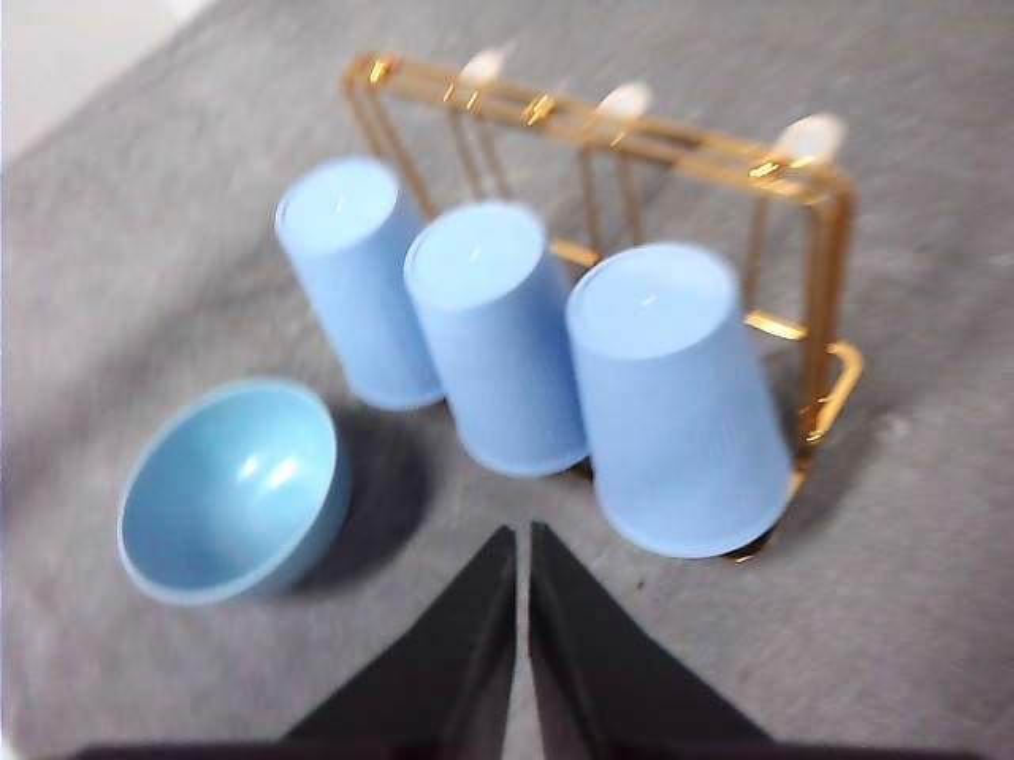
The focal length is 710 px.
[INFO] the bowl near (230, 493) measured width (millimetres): 118
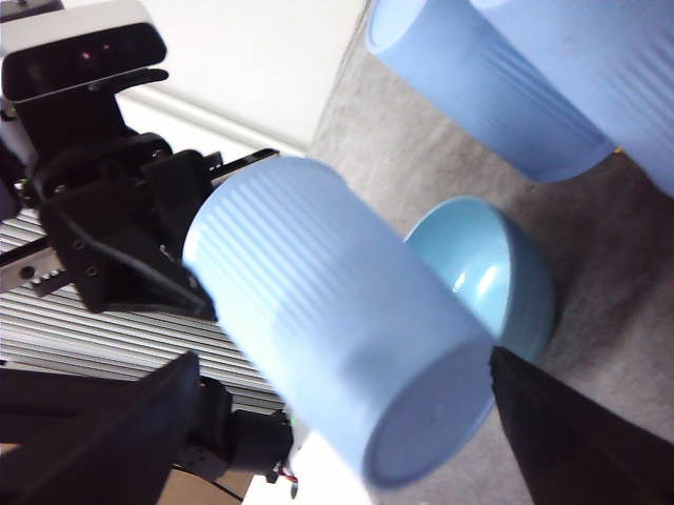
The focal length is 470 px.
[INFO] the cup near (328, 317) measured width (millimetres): 66
